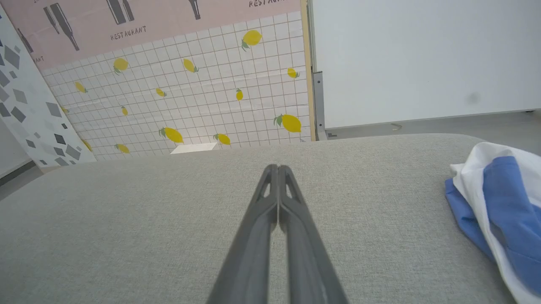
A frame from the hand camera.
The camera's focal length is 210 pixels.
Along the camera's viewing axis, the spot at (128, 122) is 1070 millimeters out.
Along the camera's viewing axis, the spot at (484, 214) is 173 millimeters out.
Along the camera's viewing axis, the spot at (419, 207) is 229 millimeters out.
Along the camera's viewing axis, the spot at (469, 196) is 196 millimeters out.
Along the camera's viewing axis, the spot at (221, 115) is 974 millimeters out.
